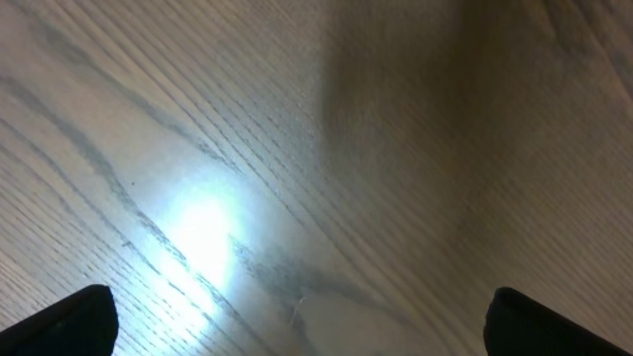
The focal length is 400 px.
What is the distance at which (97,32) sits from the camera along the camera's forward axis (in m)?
0.231

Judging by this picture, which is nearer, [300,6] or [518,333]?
[518,333]

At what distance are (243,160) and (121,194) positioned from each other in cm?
8.1

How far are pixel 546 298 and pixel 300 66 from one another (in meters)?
0.215

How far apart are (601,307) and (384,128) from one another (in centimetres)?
18.3

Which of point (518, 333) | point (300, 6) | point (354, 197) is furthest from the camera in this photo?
point (354, 197)

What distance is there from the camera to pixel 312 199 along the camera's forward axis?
0.825 ft

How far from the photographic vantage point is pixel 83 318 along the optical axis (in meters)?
0.082

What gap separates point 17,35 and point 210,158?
0.138 meters

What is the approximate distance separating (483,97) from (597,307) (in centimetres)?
15.6

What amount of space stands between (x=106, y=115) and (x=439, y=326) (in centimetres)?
25.1

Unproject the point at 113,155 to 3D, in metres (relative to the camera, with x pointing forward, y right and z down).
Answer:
(0.244, -0.127, -0.014)

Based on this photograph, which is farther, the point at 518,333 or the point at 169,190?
the point at 169,190

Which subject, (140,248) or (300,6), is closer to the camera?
(300,6)

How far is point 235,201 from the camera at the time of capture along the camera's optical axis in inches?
9.86

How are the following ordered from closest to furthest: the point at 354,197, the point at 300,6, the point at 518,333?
the point at 518,333
the point at 300,6
the point at 354,197

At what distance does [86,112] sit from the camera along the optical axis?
0.239m

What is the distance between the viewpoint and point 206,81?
23.7 cm

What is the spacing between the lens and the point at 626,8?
236mm

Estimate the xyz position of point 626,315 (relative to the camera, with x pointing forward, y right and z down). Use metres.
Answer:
(0.270, 0.199, 0.089)

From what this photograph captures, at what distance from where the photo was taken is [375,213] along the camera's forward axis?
254 mm

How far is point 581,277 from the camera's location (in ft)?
0.868

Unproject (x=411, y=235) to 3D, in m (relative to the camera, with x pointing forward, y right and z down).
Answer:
(0.257, 0.059, 0.036)
